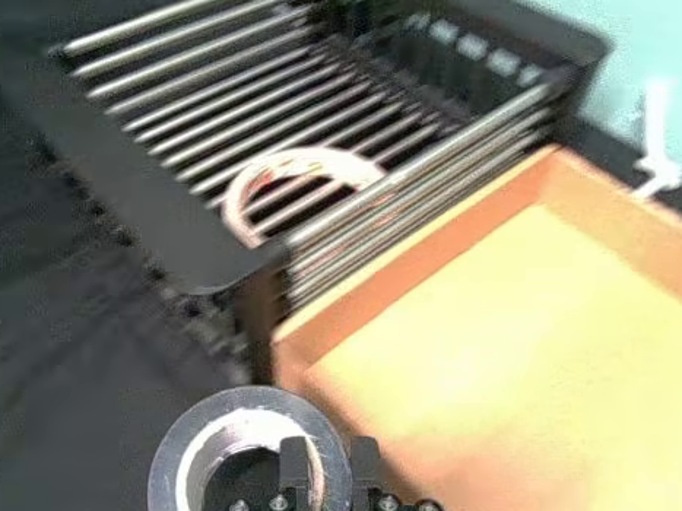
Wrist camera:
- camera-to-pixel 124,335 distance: 10.9 inches
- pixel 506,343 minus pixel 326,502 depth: 4.5 inches
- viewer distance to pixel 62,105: 10.2 inches
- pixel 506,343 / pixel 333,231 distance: 4.4 inches
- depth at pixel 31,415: 9.6 inches
